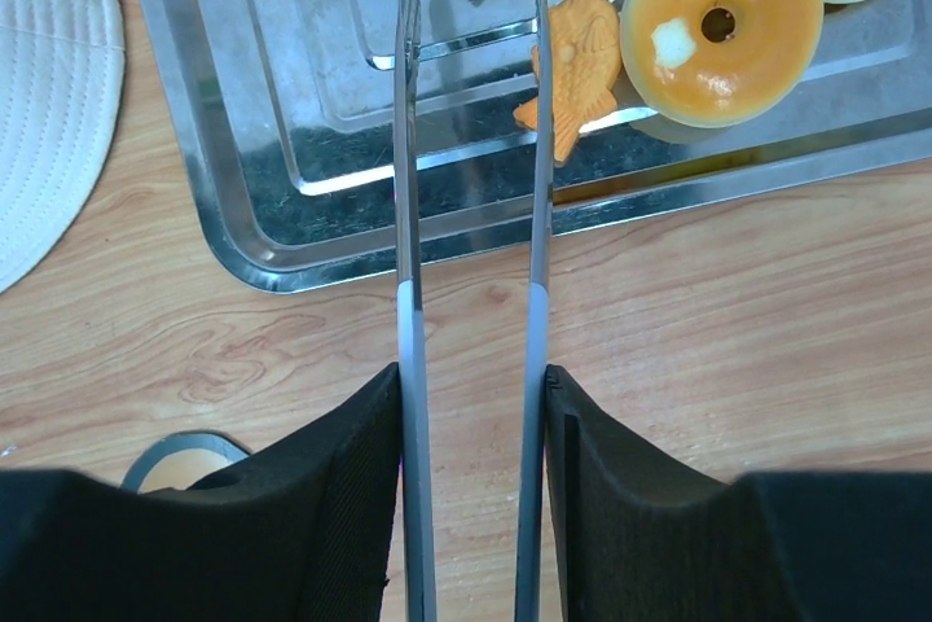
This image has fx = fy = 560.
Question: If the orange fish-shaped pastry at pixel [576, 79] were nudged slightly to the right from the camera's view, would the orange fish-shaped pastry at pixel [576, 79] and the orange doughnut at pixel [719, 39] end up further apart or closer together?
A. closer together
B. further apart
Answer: A

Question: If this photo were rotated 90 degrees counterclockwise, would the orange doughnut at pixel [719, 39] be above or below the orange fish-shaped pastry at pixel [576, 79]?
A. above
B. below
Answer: A

